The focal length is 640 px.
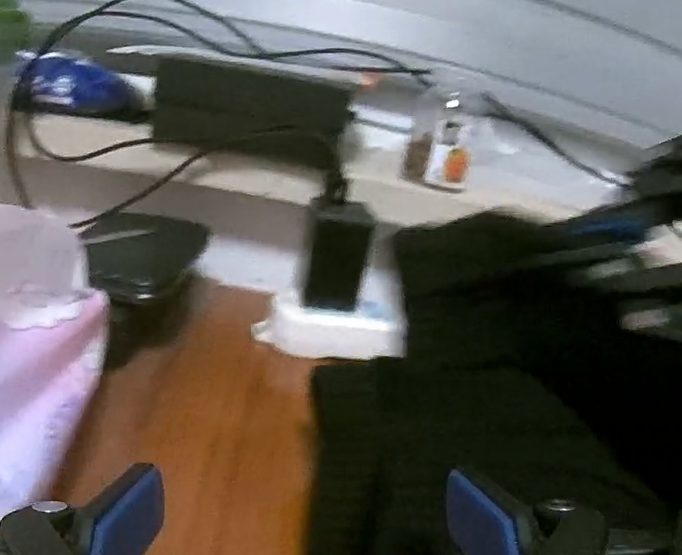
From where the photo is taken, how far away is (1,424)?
21.6 cm

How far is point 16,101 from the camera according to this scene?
41.5 centimetres

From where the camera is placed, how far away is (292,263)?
0.497m

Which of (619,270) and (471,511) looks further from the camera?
(619,270)

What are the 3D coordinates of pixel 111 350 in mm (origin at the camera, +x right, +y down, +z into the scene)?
(-127, 39, 342)

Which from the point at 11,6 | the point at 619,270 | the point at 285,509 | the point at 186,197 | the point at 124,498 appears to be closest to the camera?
the point at 124,498

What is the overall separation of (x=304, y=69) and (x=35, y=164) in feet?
0.674

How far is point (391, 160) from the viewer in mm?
497

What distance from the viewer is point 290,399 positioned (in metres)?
0.371

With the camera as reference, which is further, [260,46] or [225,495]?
[260,46]

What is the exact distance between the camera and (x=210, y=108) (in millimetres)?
413

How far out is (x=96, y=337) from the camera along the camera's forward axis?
12.17 inches

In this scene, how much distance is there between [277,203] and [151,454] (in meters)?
0.232

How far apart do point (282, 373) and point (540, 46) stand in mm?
352

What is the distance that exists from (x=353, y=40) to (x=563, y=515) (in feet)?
1.583

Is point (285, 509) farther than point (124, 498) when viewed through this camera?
Yes

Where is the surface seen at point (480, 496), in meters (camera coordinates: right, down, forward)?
(0.027, 0.041, 0.117)

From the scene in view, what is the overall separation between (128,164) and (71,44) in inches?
5.53

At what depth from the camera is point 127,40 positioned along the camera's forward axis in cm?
48.6

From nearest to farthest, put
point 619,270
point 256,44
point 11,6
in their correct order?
point 619,270 → point 11,6 → point 256,44

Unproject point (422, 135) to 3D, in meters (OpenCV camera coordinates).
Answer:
(0.057, -0.100, 0.448)

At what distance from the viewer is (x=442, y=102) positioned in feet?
1.446

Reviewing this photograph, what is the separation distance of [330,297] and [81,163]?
0.662 feet
